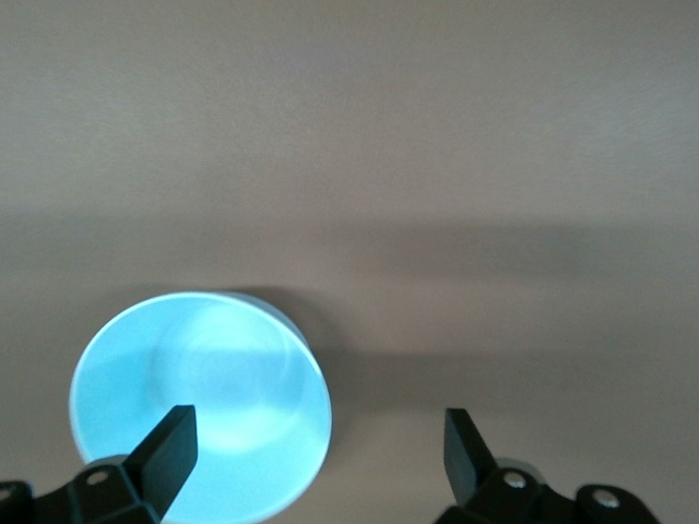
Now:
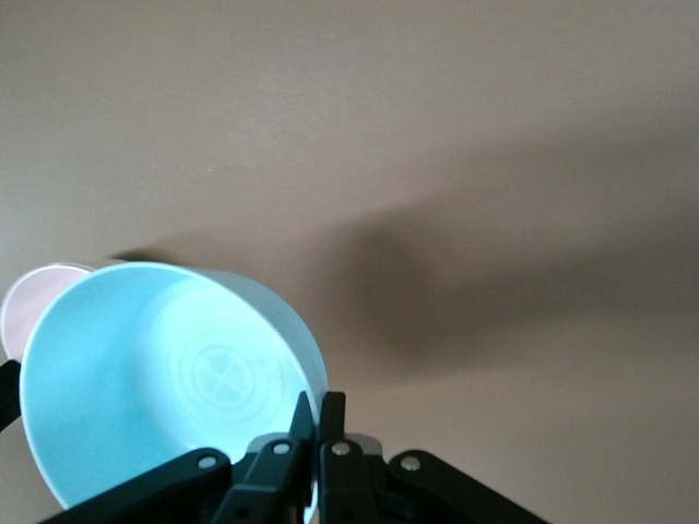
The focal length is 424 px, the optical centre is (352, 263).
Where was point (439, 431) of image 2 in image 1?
out of view
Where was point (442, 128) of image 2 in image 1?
out of view
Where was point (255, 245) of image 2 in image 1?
out of view
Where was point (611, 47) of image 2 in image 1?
[9, 174]
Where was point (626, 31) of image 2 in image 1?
[24, 164]
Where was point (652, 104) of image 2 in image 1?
[46, 242]
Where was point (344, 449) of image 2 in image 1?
on the gripper
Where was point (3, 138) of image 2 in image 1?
out of view
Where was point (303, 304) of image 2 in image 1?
out of view
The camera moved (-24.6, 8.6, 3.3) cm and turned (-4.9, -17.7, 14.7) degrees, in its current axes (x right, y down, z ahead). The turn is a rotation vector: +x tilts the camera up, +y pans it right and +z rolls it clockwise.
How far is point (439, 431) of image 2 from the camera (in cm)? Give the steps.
In image 1: out of view, so can't triangulate
Estimated depth ≈ 31.2 cm
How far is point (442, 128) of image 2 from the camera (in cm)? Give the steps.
In image 1: out of view, so can't triangulate
Estimated depth ≈ 25.1 cm
